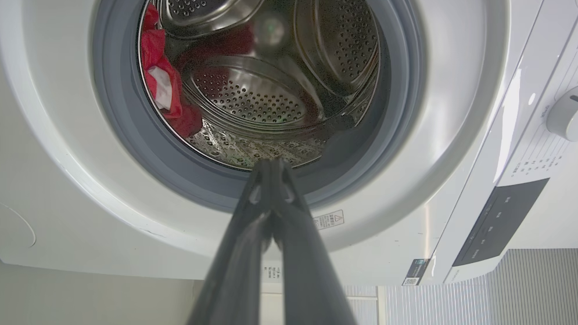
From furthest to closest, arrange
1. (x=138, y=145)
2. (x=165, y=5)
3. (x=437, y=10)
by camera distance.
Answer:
1. (x=165, y=5)
2. (x=138, y=145)
3. (x=437, y=10)

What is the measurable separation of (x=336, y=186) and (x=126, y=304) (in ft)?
2.980

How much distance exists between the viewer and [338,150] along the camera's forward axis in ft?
1.312

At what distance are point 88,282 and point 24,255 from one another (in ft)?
1.129

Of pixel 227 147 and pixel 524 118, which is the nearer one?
pixel 524 118

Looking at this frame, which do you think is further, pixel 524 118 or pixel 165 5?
pixel 165 5

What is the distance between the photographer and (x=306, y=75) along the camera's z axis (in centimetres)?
67.7

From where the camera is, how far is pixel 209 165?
0.424 m

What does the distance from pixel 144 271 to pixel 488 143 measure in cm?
50.6

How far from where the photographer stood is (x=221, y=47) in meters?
0.641

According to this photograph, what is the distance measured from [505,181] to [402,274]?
19.7 centimetres

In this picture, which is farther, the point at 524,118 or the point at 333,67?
the point at 333,67

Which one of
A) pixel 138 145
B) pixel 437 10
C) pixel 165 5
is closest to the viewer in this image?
pixel 437 10

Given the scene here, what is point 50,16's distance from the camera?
0.838ft

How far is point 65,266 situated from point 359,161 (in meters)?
0.495

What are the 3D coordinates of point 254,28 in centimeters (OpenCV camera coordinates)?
(-7.7, -29.6, 61.5)

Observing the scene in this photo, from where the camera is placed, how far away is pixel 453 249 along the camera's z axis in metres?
0.416

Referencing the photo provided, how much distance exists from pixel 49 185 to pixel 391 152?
43.0cm

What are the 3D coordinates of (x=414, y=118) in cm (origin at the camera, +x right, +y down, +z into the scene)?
(13.8, -4.8, 31.7)

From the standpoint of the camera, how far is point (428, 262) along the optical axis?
1.413 feet

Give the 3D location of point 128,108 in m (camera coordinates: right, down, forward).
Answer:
(-0.184, -0.062, 0.315)

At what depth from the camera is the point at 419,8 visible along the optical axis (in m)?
0.257

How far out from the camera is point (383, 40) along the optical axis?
0.864 feet
